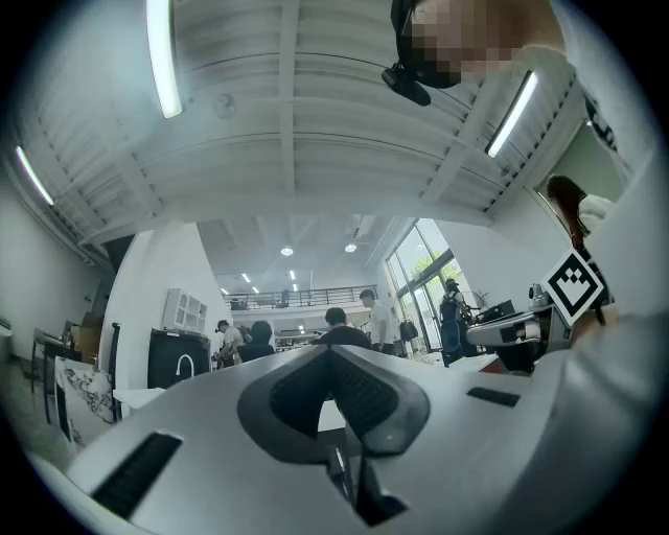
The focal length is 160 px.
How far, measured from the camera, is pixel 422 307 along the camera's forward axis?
16.407 ft

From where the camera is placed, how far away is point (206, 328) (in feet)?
9.070

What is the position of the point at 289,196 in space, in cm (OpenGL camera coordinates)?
(-47.1, 77.7, -161.9)

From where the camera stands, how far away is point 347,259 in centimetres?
731.5

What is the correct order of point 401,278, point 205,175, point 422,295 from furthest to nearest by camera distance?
point 401,278 > point 422,295 > point 205,175

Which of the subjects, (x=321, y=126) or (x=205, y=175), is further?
(x=205, y=175)

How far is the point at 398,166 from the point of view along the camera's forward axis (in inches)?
62.21

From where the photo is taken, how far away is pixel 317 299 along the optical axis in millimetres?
6779

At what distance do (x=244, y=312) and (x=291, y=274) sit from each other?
8.666 ft

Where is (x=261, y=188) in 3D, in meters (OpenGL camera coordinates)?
(-0.791, 0.892, -1.587)

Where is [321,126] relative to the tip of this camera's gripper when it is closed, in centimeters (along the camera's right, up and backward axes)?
(-10.1, 133.5, -103.9)

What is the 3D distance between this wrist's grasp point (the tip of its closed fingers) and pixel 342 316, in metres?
1.482

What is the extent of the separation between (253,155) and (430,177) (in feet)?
6.975

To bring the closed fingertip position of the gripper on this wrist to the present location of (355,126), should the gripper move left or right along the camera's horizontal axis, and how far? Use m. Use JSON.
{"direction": "right", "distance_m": 0.220}

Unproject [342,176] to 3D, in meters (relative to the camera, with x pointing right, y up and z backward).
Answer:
(0.122, 1.043, -1.645)

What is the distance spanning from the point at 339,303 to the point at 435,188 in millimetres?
5701

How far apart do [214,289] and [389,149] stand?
14.945 ft

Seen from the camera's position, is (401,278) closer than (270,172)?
No

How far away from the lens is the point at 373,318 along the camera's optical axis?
1994 mm

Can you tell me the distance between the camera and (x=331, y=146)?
133.7 centimetres

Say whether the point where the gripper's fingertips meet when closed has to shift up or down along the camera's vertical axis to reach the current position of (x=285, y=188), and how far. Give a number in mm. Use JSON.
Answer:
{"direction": "up", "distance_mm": 879}

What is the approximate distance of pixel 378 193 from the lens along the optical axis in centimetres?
187.2

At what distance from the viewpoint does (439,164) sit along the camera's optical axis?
1.545m

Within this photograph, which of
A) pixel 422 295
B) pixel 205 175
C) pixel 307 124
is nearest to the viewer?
pixel 307 124

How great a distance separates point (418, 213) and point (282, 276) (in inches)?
244.72

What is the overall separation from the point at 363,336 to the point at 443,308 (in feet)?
5.234

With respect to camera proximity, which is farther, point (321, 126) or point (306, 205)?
point (306, 205)
